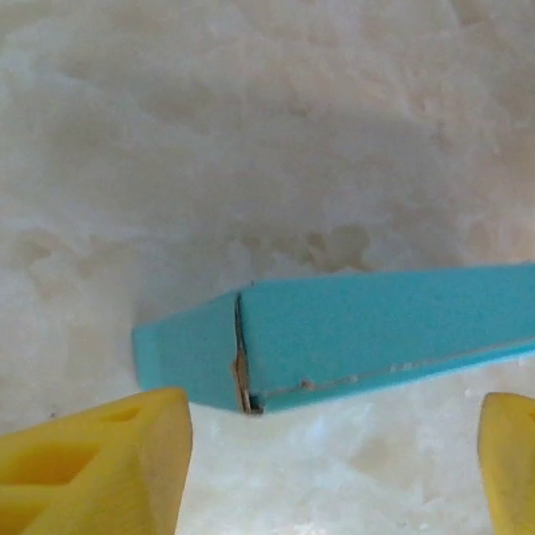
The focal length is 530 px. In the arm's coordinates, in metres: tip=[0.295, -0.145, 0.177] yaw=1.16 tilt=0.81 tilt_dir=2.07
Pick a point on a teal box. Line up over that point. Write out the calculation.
Teal box: pixel (273, 347)
Going straight down, the gripper lands at: (263, 393)
Offset right in the image ≈ 0.005 m
Offset up in the image ≈ 0.010 m
Image right, in the arm's axes = (cos(yaw), sin(yaw)) = (cos(1.16), sin(1.16)) = (0.399, 0.917)
Image up, in the arm's axes = (-sin(yaw), cos(yaw)) = (-0.917, 0.399)
Move = offset right × image right + offset up × image up = 0.005 × (0.399, 0.917) + 0.010 × (-0.917, 0.399) = (-0.007, 0.009) m
Goal = tip + move = (0.295, -0.145) + (-0.007, 0.009) = (0.288, -0.136) m
Distance to move = √((-0.007)² + 0.009²) = 0.011 m
Already lined up (within 0.02 m)? 0.011 < 0.02, so yes
